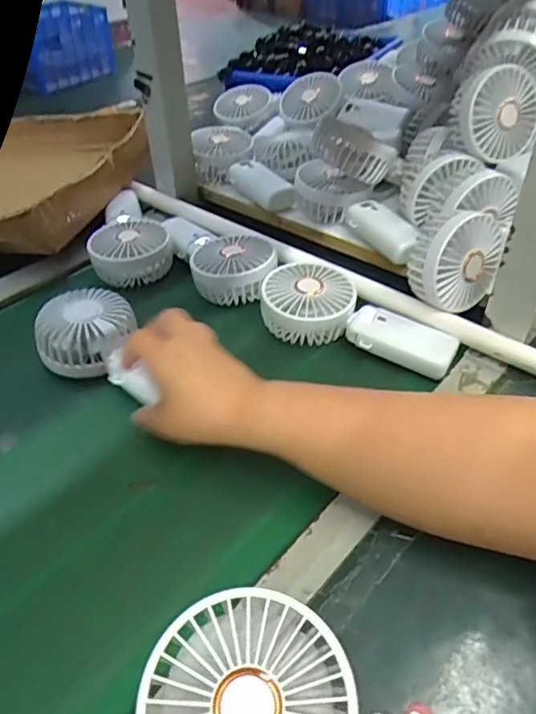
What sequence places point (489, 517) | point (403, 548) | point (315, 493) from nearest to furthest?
point (489, 517) < point (403, 548) < point (315, 493)

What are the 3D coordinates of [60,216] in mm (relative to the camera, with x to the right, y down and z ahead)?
(-219, -149, 585)

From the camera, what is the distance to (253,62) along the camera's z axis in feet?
3.118

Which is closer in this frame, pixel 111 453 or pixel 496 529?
pixel 496 529

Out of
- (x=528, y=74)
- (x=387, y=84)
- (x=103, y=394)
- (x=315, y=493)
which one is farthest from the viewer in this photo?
(x=387, y=84)

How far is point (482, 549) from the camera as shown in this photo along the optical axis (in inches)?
13.21

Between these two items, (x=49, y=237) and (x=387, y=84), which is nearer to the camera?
(x=49, y=237)

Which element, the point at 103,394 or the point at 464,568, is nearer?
the point at 464,568

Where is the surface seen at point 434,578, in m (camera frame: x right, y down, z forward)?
(0.100, 0.134, 0.335)

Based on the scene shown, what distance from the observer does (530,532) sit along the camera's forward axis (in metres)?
0.307

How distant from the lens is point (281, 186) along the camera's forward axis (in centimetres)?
65.0

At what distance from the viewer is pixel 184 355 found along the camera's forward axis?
402 millimetres

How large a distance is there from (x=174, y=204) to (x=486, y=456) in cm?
49.1

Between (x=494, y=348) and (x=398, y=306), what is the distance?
9.3cm

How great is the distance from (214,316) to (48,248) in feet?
0.642

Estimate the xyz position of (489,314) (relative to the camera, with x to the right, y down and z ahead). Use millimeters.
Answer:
(190, -36, 477)

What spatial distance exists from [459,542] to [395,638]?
0.224 feet

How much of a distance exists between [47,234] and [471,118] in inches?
17.17

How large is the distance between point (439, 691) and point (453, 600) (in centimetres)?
5.1

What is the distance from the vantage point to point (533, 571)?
329mm

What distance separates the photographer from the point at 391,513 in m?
0.347

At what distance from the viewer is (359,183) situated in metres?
0.571

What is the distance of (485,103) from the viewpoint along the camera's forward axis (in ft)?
1.733
